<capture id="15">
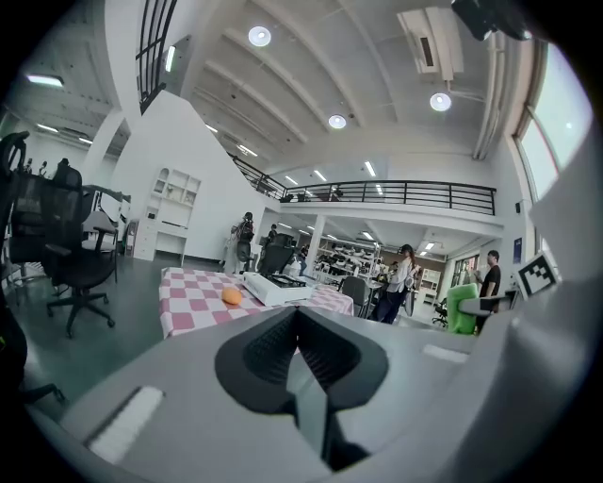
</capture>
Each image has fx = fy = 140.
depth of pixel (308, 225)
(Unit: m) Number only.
7.26
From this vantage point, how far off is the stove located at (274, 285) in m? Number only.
0.69
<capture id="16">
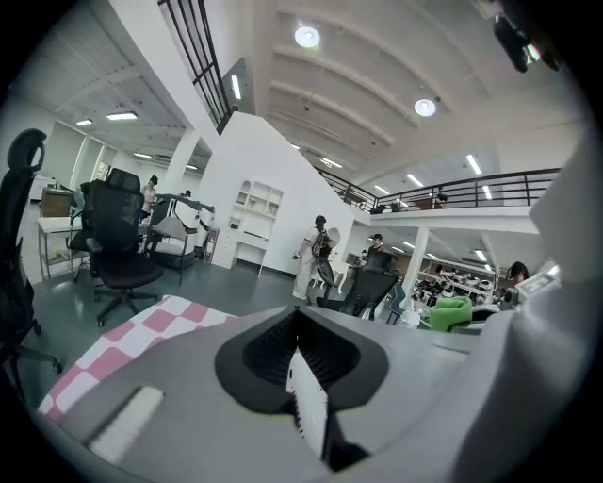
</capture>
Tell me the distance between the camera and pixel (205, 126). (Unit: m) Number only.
2.12
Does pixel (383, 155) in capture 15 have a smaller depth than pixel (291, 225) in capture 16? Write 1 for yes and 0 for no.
0
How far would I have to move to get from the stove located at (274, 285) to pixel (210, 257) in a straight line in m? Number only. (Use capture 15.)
3.41
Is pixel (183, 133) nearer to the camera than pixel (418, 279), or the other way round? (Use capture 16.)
pixel (183, 133)
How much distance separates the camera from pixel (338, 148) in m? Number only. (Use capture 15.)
5.33
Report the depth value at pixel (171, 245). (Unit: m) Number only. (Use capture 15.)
2.65
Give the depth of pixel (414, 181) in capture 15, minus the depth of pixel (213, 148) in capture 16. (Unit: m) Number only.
0.44
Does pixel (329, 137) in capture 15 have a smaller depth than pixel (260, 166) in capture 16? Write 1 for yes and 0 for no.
0
